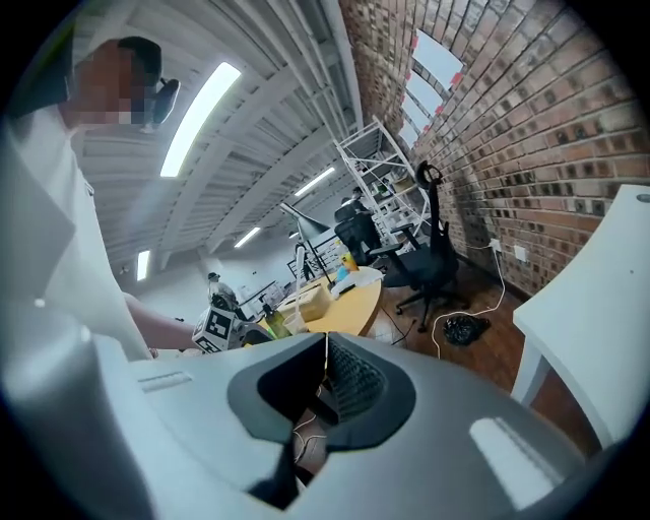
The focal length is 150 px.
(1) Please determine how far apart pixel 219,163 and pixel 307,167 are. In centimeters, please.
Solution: Close to 228.0 cm.
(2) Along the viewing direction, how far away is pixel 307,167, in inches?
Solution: Maybe 139.3 in.
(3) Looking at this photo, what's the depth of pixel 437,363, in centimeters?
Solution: Roughly 5.7 cm from the viewpoint.
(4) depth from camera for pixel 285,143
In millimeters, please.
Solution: Around 2653 mm.
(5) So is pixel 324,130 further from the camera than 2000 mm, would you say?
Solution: Yes.
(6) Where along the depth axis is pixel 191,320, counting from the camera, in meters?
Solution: 3.178 m or so.
